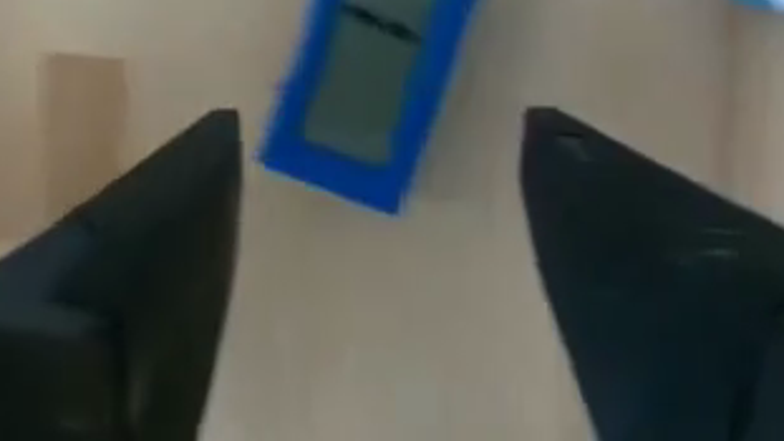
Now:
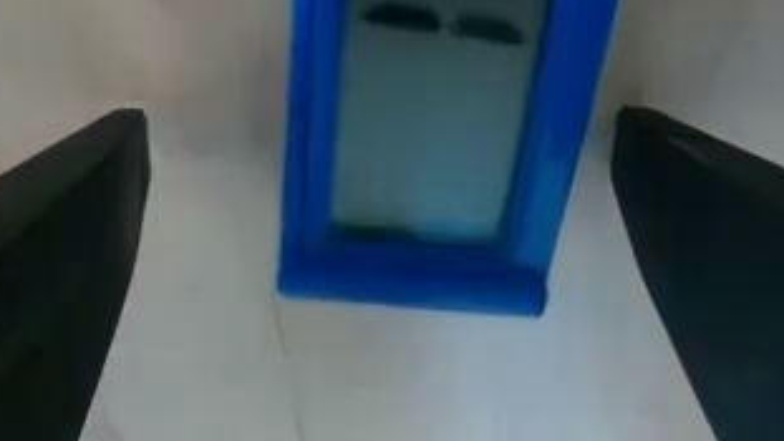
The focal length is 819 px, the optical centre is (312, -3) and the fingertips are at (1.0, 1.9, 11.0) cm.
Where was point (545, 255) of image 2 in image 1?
[405, 179]
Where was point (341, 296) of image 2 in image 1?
[297, 178]
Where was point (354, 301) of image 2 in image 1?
[302, 182]
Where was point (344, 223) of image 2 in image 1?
[308, 140]
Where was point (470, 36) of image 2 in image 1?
[391, 34]
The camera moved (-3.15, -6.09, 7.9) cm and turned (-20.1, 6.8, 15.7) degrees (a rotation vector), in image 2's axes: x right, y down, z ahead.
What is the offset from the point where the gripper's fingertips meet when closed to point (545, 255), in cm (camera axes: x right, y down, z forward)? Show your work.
Match in image 1: (405, 179)
Lens distortion: small
With the camera's turn undone = (405, 179) rotated by (20.1, -6.8, -15.7) degrees = (313, -127)
Disparity in y = -127 - 255 = -382 px
Pixels from centre = -127 - (-3) = -124 px
Depth = (focal length * move down - pixels from centre * move ahead) / disparity = (819 * (-6.09) - (-124) * 7.9) / (-382) = (-4987.71 - (-979.6)) / (-382) = -4008.11 / (-382) = 10.5 cm
Right of the camera = (x - centre x) * depth / focal length = (545 - 312) * 10.5 / 819 = 3.0 cm
Down from the camera = (y - centre y) * depth / focal length = (255 - (-3)) * 10.5 / 819 = 3.3 cm
From the fingertips = (right, down, depth) - fingertips = (3.0, 3.3, 10.5) - (1.0, 1.9, 11.0) = (2.0, 1.4, -0.5) cm
Between the fingers? maybe
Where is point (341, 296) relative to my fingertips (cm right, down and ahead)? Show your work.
Match in image 1: (297, 178)
Lens distortion: small
With the camera's turn undone = (297, 178) rotated by (20.1, -6.8, -15.7) degrees = (210, -99)
Disparity in y = -99 - 296 = -395 px
Pixels from centre = -99 - (-3) = -96 px
Depth = (focal length * move down - pixels from centre * move ahead) / disparity = (819 * (-6.09) - (-96) * 7.9) / (-395) = (-4987.71 - (-758.4)) / (-395) = -4229.31 / (-395) = 10.7 cm
Right of the camera = (x - centre x) * depth / focal length = (341 - 312) * 10.7 / 819 = 0.4 cm
Down from the camera = (y - centre y) * depth / focal length = (296 - (-3)) * 10.7 / 819 = 3.9 cm
From the fingertips = (right, down, depth) - fingertips = (0.4, 3.9, 10.7) - (1.0, 1.9, 11.0) = (-0.6, 2.0, -0.3) cm
Between the fingers? no
